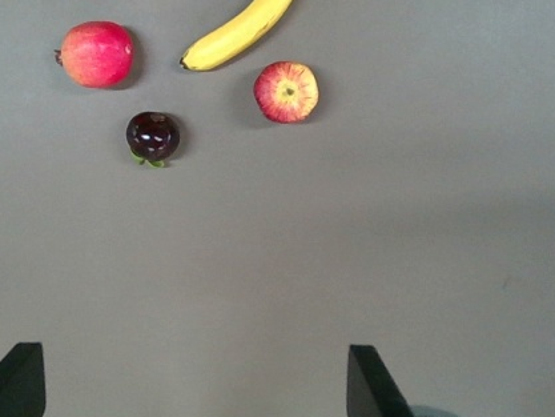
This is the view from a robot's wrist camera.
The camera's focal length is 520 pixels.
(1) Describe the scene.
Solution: A few pieces of fruit, or realistic imitations, sit near the top left of a plain gray surface: a pinkish-red pomegranate, a yellow banana cut off by the top edge, a red and yellow apple, and a dark, shiny round fruit with a green calyx. The rest of the surface is mostly bare. Two black gripper fingers show at the bottom edge.
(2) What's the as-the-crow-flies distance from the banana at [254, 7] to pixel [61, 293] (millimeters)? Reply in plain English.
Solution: Around 435 mm, point to point.
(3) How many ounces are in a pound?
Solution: There are 16 ounces in a pound.
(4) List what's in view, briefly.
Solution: Pomegranate, banana, apple, dark round fruit, gripper fingers
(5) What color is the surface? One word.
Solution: Gray
